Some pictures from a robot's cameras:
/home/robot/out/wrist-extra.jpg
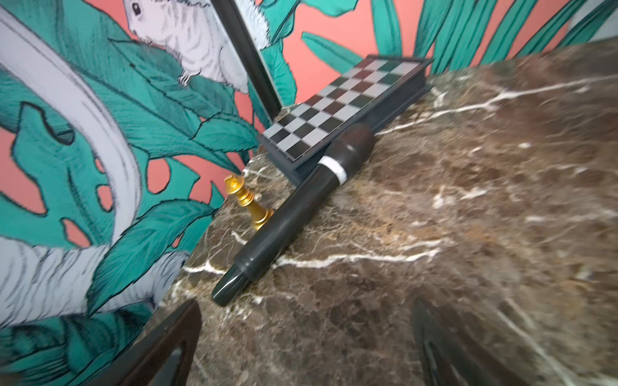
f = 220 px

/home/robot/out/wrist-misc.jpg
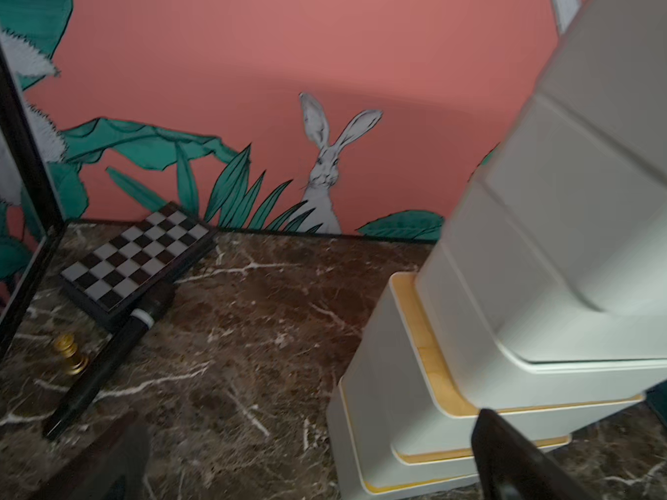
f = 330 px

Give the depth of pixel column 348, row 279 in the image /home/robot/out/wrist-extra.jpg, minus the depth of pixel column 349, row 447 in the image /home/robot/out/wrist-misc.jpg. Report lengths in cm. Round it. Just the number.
-23
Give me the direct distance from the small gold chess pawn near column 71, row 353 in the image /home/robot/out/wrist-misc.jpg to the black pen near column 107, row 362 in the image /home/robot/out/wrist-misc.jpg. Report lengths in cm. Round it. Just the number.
4
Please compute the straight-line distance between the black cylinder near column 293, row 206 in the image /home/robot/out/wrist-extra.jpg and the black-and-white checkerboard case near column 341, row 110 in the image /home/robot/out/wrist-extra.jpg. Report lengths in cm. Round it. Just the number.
16
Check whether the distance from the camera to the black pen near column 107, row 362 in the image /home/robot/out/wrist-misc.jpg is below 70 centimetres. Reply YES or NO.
YES
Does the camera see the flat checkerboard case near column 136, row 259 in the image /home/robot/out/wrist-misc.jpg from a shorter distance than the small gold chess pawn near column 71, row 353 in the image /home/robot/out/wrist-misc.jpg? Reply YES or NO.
NO
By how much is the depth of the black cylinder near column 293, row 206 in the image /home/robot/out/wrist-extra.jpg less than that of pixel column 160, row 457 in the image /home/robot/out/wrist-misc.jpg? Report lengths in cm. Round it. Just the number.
19
